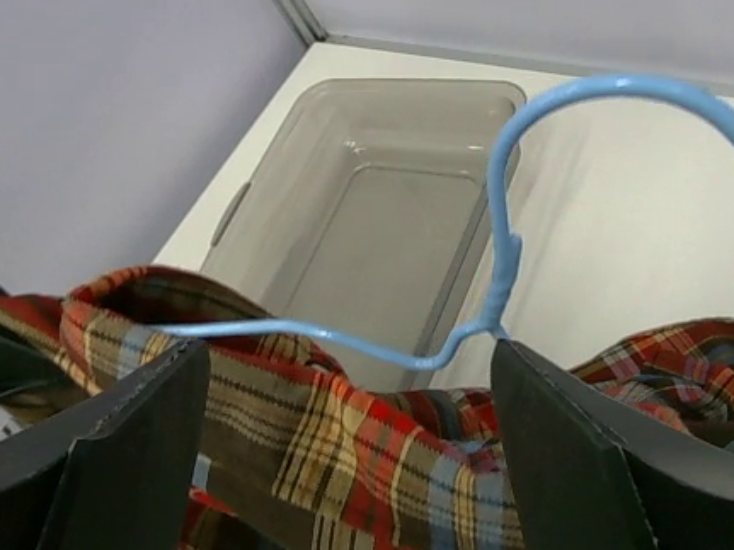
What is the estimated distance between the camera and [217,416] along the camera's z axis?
21.8cm

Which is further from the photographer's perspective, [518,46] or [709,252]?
[518,46]

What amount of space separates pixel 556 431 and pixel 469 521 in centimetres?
10.0

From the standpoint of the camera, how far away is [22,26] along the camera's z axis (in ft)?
2.48

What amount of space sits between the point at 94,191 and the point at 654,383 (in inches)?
28.46

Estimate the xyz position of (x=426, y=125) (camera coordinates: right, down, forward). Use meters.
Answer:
(0.074, -0.186, 0.825)

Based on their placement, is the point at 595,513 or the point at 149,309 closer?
the point at 595,513

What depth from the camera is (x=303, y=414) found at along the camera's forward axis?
216 millimetres

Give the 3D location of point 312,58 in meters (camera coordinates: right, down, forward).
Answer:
(-0.086, -0.340, 1.039)

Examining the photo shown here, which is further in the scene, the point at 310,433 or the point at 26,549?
the point at 310,433

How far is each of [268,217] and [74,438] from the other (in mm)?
734

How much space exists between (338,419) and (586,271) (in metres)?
0.50

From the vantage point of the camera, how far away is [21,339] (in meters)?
0.25

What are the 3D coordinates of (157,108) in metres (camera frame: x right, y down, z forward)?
(-0.295, -0.235, 0.925)

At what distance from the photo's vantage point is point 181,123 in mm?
961

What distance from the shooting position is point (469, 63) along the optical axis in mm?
890

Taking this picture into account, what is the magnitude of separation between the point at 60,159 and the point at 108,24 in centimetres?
18.2

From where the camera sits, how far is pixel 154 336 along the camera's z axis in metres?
0.21

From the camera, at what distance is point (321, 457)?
0.22m

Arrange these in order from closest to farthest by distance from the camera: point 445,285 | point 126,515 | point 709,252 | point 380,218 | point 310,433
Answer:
point 126,515 → point 310,433 → point 709,252 → point 445,285 → point 380,218

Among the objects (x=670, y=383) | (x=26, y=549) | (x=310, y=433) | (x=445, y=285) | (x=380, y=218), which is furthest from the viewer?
(x=380, y=218)

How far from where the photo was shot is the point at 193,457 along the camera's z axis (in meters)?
0.14

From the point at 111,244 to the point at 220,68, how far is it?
0.995 feet
